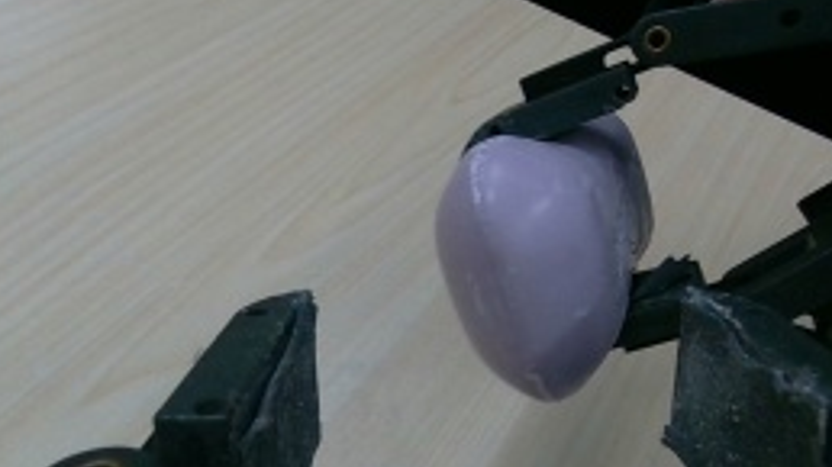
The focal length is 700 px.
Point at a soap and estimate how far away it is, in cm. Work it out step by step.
Pixel: (546, 256)
Edges: (526, 136), (575, 392)
Span in the image = √((575 - 526)² + (392 - 136)²) = 261 px
Physical span ≈ 5.1 cm
Depth = focal length · physical span / span in the image = 700 · 5.1 / 261 = 13.7 cm
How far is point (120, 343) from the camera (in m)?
0.255
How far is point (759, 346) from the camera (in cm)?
8.0
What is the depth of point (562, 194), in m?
0.131
